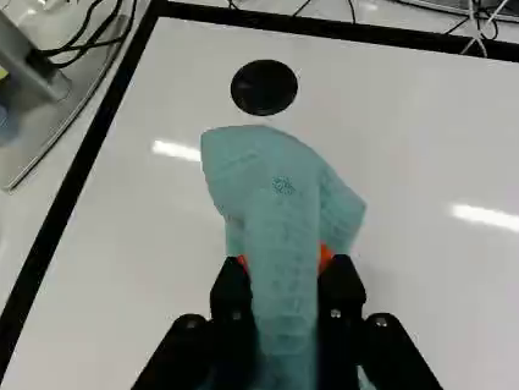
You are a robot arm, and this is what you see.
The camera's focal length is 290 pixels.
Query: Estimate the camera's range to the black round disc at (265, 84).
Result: Around 38.7 centimeters
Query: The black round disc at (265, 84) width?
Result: Around 8.8 centimeters
